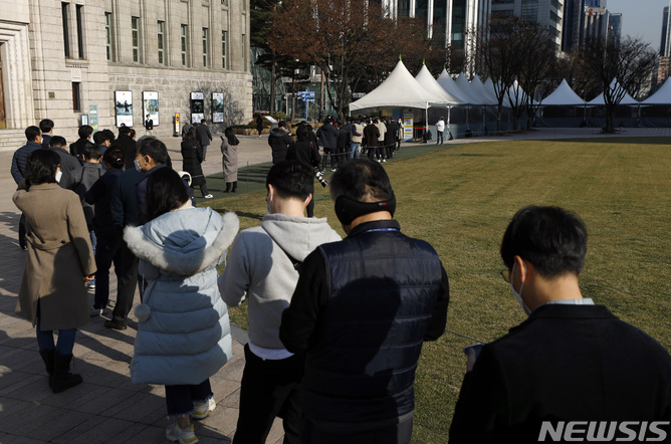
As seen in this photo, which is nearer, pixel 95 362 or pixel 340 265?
pixel 340 265

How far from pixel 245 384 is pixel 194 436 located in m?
1.17

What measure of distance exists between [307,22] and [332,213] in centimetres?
3152

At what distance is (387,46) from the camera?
4781 centimetres

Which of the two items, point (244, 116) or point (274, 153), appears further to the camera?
point (244, 116)

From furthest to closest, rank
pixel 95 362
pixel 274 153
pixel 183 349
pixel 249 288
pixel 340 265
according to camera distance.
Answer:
pixel 274 153 → pixel 95 362 → pixel 183 349 → pixel 249 288 → pixel 340 265

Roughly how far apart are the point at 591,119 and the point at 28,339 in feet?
213

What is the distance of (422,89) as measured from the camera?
34.9m

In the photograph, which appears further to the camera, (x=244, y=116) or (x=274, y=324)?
(x=244, y=116)

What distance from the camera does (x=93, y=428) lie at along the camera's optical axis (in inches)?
168

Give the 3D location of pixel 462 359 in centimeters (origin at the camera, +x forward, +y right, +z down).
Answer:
(550, 114, 123)

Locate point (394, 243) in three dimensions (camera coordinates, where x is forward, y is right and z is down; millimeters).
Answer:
(2394, 229, 84)

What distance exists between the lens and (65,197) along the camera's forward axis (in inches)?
188

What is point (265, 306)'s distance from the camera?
10.2 ft

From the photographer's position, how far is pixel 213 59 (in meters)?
47.7

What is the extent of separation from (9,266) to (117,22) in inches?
1332

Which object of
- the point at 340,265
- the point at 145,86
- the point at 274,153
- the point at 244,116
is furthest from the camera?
the point at 244,116

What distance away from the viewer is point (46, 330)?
15.7 feet

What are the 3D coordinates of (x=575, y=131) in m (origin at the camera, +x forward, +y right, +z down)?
(55.61, 21.64, -8.21)

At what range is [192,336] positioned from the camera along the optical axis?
3.94 m

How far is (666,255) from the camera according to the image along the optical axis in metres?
9.35

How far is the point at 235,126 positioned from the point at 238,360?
44853 millimetres

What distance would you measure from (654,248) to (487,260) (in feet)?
9.71
